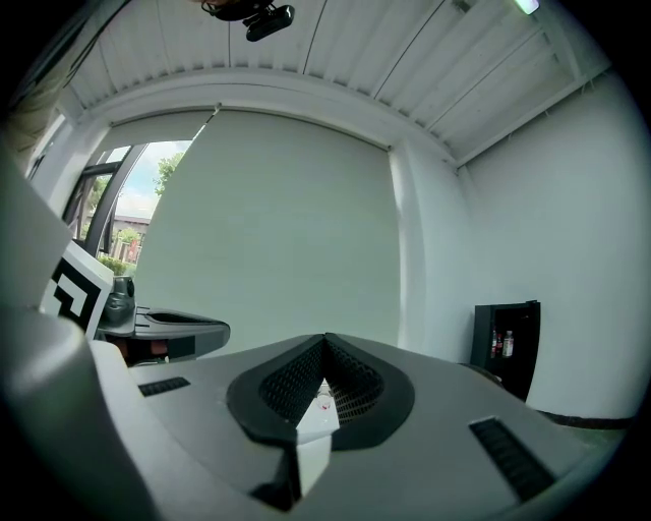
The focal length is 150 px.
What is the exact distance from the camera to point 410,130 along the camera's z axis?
121.0 centimetres

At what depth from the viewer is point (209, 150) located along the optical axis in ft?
2.70

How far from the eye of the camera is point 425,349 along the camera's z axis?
769 mm

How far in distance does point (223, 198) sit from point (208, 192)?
4.69 inches

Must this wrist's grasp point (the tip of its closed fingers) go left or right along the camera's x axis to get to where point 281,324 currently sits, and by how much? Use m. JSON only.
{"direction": "left", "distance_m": 0.228}

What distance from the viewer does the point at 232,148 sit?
2.902 feet

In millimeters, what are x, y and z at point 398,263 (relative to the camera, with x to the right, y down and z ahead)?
(553, 43, 1099)

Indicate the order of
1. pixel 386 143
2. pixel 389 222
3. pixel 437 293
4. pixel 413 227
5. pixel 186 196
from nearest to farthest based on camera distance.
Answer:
pixel 186 196, pixel 437 293, pixel 413 227, pixel 389 222, pixel 386 143

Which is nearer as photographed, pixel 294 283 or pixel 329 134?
pixel 294 283

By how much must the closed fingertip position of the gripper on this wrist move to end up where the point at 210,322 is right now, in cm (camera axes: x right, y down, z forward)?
(-12.4, 2.1, 3.7)

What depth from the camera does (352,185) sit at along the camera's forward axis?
1127 mm

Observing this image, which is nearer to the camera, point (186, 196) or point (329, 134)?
point (186, 196)

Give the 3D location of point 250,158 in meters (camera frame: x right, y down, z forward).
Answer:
(-0.527, -0.702, 0.914)

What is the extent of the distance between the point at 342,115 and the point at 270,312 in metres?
1.73

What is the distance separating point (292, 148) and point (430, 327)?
1.61m

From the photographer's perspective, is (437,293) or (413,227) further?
(413,227)

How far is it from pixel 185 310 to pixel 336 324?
0.84 meters

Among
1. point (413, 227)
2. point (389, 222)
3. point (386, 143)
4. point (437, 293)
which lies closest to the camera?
point (437, 293)

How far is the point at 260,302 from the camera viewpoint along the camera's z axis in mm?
759

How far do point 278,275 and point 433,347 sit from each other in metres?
1.09

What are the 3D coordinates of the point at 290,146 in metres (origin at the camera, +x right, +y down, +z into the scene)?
(-0.274, -0.874, 1.036)

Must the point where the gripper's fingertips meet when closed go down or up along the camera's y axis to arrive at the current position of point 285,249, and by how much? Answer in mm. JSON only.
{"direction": "up", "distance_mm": 96}

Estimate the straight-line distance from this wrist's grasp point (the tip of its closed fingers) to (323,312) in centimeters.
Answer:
78.7

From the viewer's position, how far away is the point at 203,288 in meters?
0.68

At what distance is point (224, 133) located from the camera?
88.5 centimetres

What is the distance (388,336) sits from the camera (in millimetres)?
941

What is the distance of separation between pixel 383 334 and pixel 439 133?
229.6 centimetres
